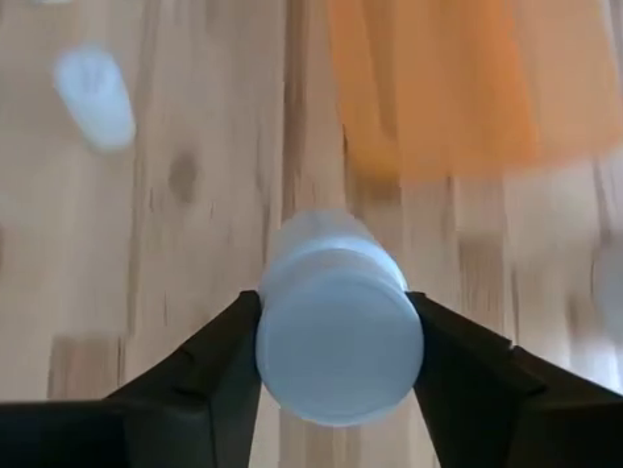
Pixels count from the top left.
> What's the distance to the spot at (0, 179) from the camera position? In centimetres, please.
Estimated at 24.3 centimetres.
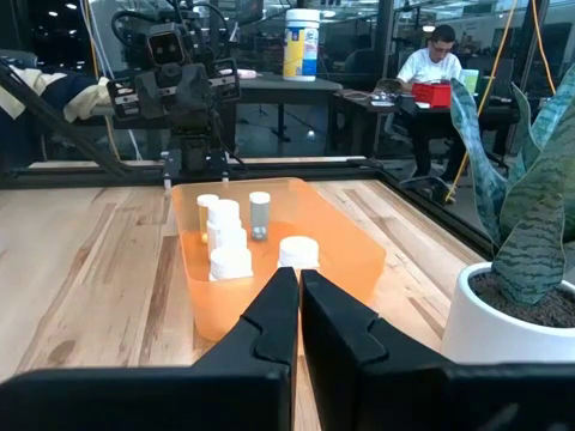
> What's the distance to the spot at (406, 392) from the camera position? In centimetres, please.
Estimated at 4.4 centimetres.
